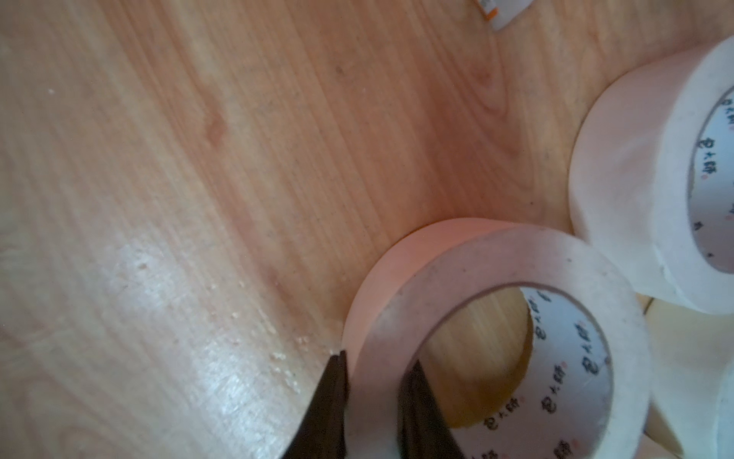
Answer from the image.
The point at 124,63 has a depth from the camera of 8.4 centimeters.
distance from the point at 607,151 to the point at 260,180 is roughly 15.1 centimeters
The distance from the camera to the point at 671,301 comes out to 12.0 centimeters.
